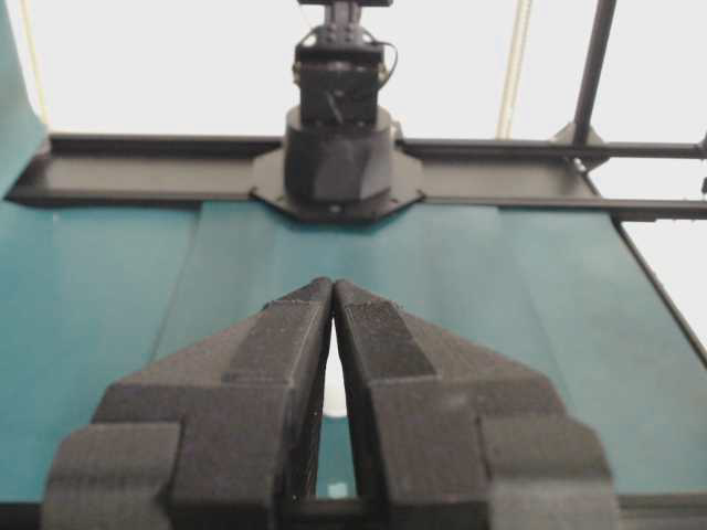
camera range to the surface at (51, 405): 51 cm
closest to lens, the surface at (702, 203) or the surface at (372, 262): the surface at (372, 262)
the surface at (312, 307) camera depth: 14 cm
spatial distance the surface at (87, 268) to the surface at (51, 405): 19 cm
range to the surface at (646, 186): 85 cm
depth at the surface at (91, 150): 89 cm
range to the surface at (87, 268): 66 cm
